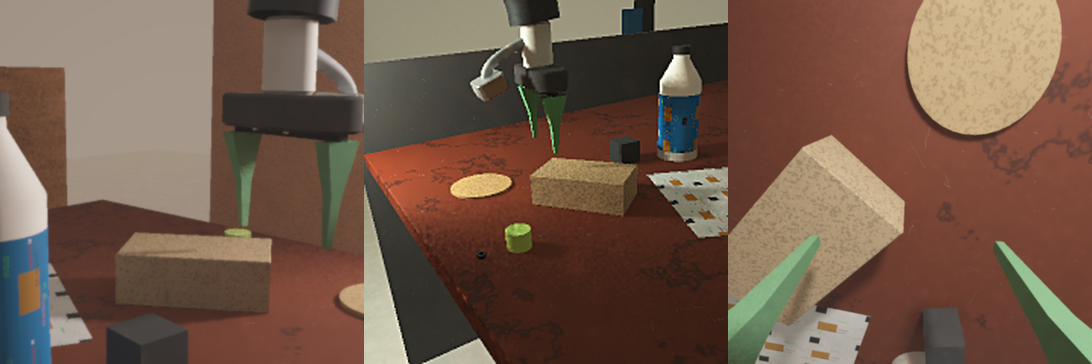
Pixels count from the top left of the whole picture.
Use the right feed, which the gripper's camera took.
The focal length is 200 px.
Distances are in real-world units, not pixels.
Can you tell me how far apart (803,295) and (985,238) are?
6.28 inches

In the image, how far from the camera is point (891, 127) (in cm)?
14.9

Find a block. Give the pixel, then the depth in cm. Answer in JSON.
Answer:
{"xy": [943, 336], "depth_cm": 19.5}

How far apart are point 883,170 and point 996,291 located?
0.177m

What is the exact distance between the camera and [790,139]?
0.152 meters

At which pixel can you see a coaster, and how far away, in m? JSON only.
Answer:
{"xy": [983, 60], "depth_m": 0.130}

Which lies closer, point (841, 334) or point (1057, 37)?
point (1057, 37)

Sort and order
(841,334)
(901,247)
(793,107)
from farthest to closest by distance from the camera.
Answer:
(841,334)
(901,247)
(793,107)

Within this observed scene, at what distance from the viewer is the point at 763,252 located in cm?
13.6

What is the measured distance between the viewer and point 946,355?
0.192 m

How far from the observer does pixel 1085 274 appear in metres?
0.205

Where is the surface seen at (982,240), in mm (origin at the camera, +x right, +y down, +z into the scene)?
(69, 55, 188)

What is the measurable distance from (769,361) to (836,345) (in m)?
0.095

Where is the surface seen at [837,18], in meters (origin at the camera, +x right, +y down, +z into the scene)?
(-0.045, -0.103, 0.125)

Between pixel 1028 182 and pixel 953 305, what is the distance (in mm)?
155

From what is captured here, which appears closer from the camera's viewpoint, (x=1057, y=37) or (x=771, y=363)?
(x=1057, y=37)

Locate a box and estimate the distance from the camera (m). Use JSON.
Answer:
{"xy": [815, 207], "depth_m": 0.123}

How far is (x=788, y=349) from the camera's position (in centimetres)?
24.8

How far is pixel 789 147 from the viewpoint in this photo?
0.155m

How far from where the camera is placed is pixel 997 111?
0.142 meters
